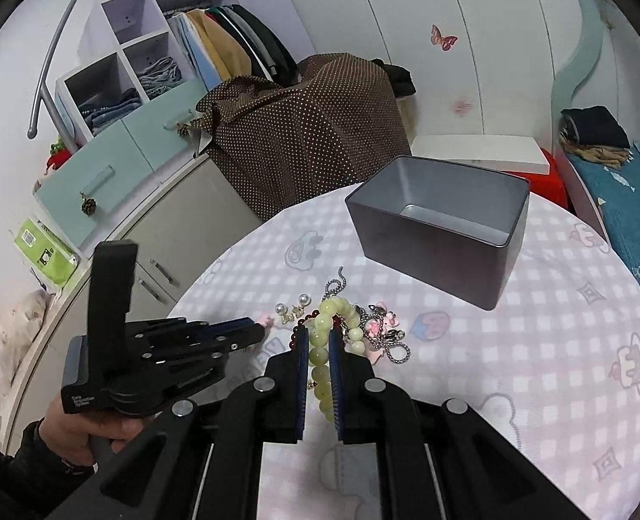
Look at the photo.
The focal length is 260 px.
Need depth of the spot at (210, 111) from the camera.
74.7 cm.
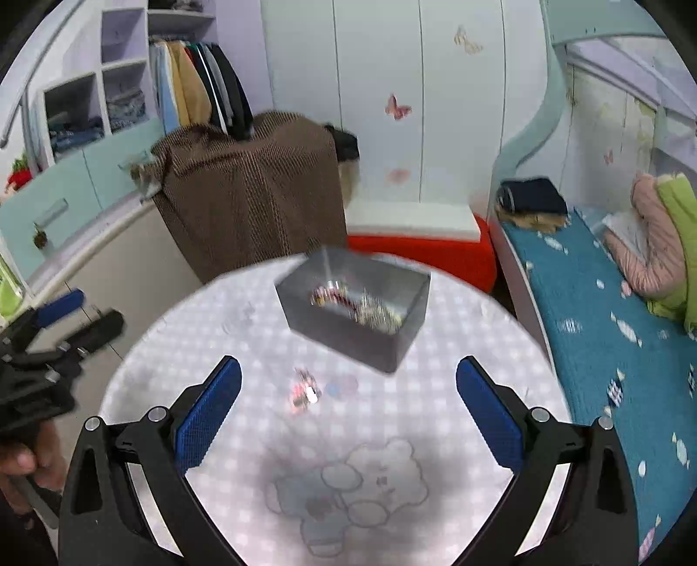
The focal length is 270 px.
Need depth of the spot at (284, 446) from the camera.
20.7 cm.
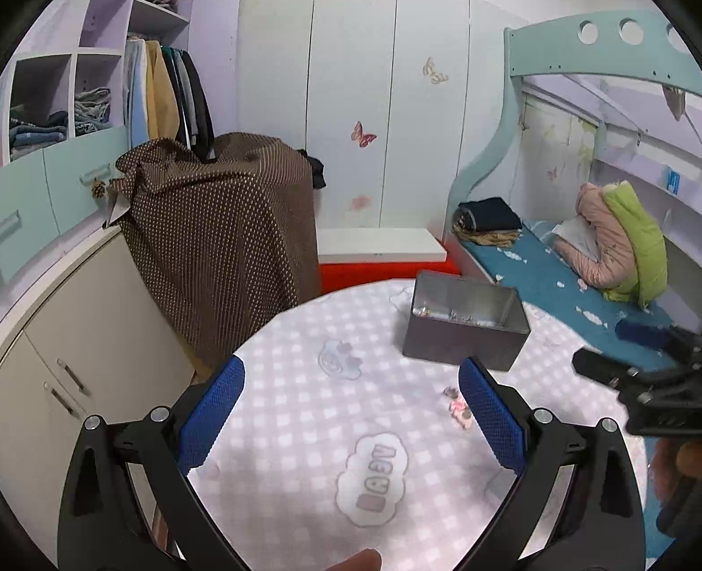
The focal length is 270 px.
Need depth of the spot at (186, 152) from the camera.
78.8 cm.
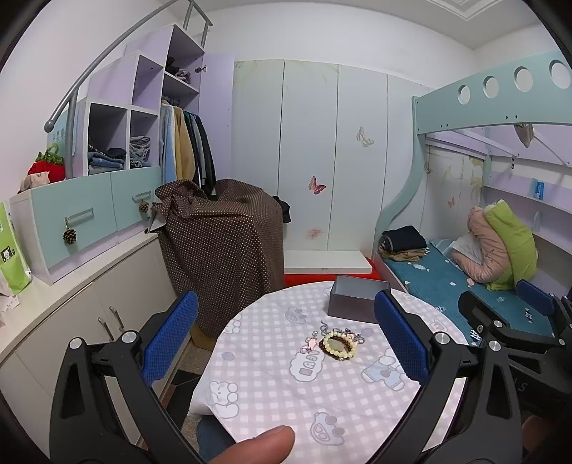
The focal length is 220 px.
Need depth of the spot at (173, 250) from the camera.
91.3 cm.
